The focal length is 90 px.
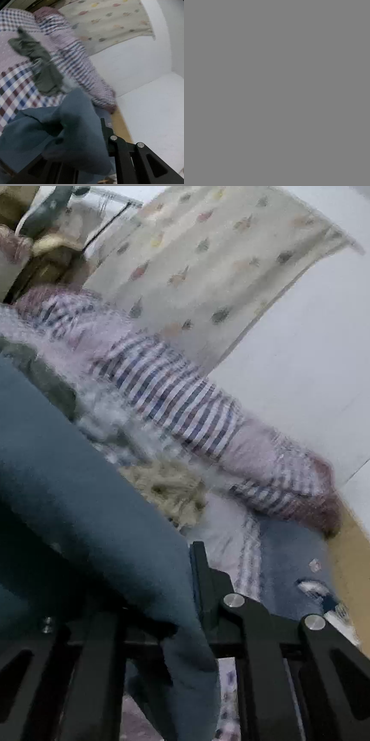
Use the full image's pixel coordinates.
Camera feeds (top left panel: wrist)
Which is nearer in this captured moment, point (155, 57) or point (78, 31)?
point (78, 31)

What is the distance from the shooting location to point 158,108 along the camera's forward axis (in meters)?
1.212

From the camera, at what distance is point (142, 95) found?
1.617 metres

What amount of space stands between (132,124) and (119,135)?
299 mm

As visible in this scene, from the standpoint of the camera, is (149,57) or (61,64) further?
(149,57)

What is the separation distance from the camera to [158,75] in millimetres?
1675

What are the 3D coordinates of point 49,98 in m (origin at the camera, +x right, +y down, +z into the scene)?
(-0.246, 0.035, 0.462)

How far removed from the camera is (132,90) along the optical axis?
1856 millimetres

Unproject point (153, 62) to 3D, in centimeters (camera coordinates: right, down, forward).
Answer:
(132.7, -69.1, 148.5)

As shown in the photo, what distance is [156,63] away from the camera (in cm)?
150.3

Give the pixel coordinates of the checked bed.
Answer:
(6, 96)

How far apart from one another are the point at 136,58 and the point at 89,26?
3.462 ft

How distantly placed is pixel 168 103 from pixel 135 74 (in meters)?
0.913

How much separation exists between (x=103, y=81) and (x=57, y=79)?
42.71 inches

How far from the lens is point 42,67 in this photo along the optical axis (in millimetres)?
402

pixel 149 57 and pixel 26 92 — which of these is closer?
pixel 26 92

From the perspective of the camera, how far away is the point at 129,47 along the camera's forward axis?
1332mm

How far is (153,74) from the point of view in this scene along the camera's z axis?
5.432ft
